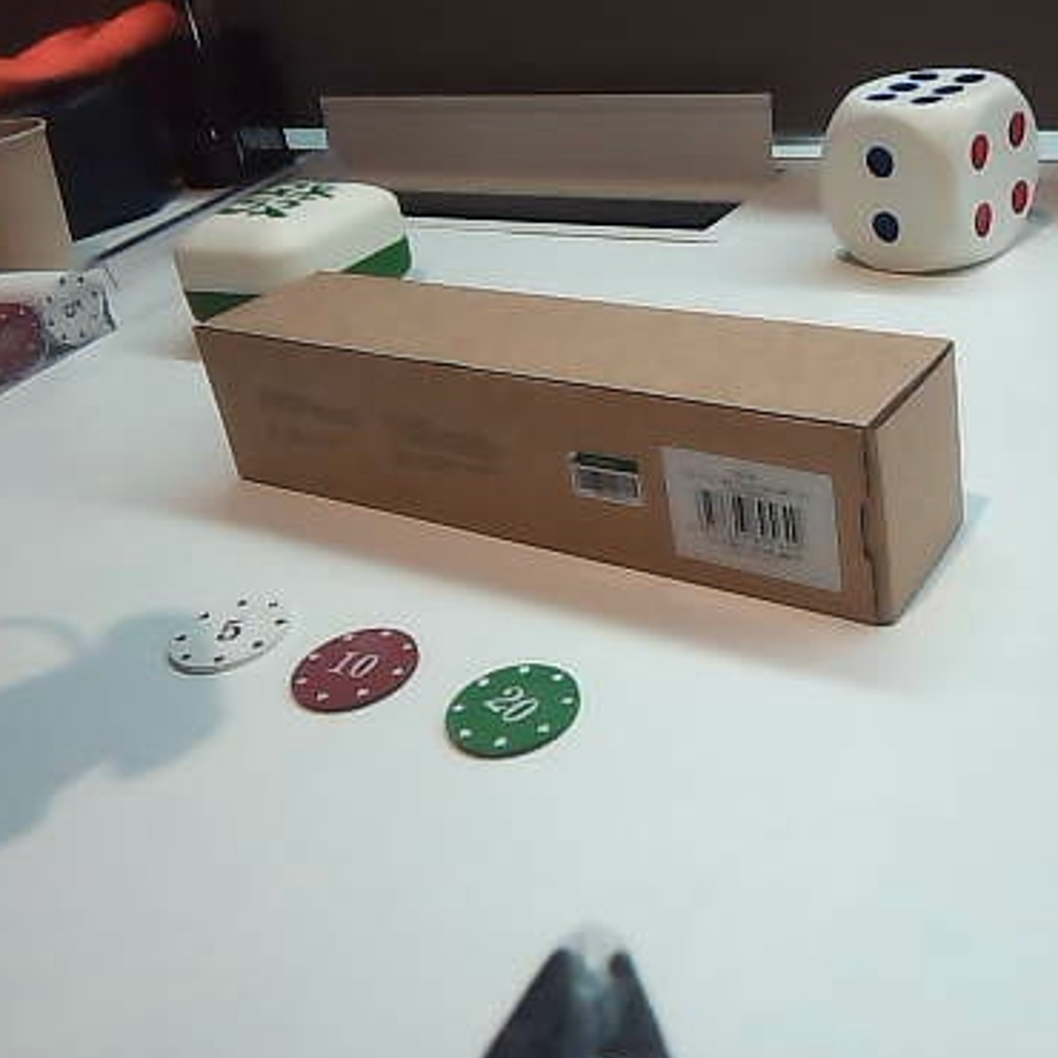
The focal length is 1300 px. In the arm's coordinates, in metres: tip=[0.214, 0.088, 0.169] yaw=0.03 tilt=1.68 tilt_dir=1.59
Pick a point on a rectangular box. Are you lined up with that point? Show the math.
Rectangular box: at (767, 458)
Where the gripper would land if lowered vertically: below the picture
Gap right in the picture ~ 0.010 m
Gap up in the picture ~ 0.272 m
Picture right, in the arm's axes = (cos(yaw), sin(yaw)) = (cos(0.03), sin(0.03)) = (1.000, 0.030)
Picture up, in the arm's axes = (-sin(yaw), cos(yaw)) = (-0.030, 1.000)
Move = gap right * picture right + gap up * picture up = 0.010 * (1.000, 0.030) + 0.272 * (-0.030, 1.000) = (0.002, 0.272) m
Target = tip + move = (0.214, 0.088) + (0.002, 0.272) = (0.216, 0.360) m
Distance to move = sqrt(0.002**2 + 0.272**2) = 0.272 m
Lined up (within 0.02 m)? 0.272 >= 0.02, so no
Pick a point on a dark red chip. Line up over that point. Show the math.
Dark red chip: at (356, 667)
Where the gripper would land if lowered vertically: below the picture
Gap right in the picture ~ -0.123 m
Gap up in the picture ~ 0.261 m
Picture right, in the arm's axes = (cos(yaw), sin(yaw)) = (cos(0.03), sin(0.03)) = (1.000, 0.030)
Picture up, in the arm's axes = (-sin(yaw), cos(yaw)) = (-0.030, 1.000)
Move = gap right * picture right + gap up * picture up = -0.123 * (1.000, 0.030) + 0.261 * (-0.030, 1.000) = (-0.131, 0.257) m
Target = tip + move = (0.214, 0.088) + (-0.131, 0.257) = (0.083, 0.345) m
Distance to move = sqrt((-0.131)**2 + 0.257**2) = 0.288 m
Lined up to begin with (within 0.02 m)? 0.288 >= 0.02, so no
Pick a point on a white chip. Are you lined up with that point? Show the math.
White chip: at (227, 636)
Where the gripper would land if lowered vertically: below the picture
Gap right in the picture ~ -0.173 m
Gap up in the picture ~ 0.286 m
Picture right, in the arm's axes = (cos(yaw), sin(yaw)) = (cos(0.03), sin(0.03)) = (1.000, 0.030)
Picture up, in the arm's axes = (-sin(yaw), cos(yaw)) = (-0.030, 1.000)
Move = gap right * picture right + gap up * picture up = -0.173 * (1.000, 0.030) + 0.286 * (-0.030, 1.000) = (-0.182, 0.281) m
Target = tip + move = (0.214, 0.088) + (-0.182, 0.281) = (0.032, 0.369) m
Distance to move = sqrt((-0.182)**2 + 0.281**2) = 0.335 m
Lined up (within 0.02 m)? 0.335 >= 0.02, so no
